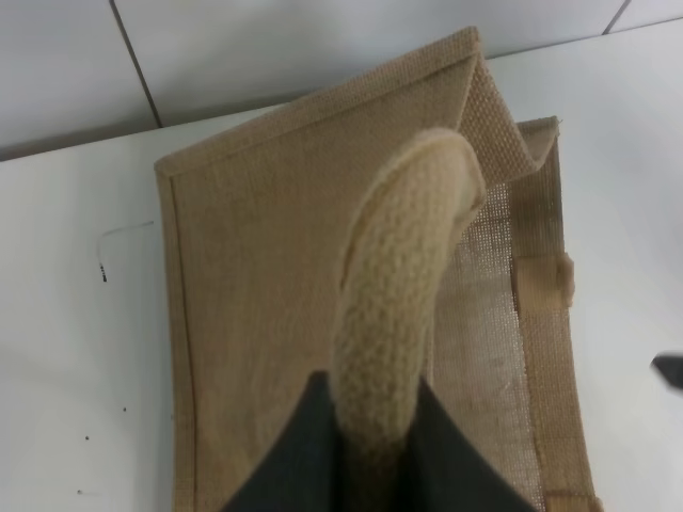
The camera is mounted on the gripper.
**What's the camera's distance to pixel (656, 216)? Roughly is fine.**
roughly 51cm

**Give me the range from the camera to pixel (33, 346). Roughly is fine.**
roughly 51cm

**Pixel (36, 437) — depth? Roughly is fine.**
roughly 50cm

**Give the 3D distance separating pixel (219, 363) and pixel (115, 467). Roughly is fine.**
roughly 12cm

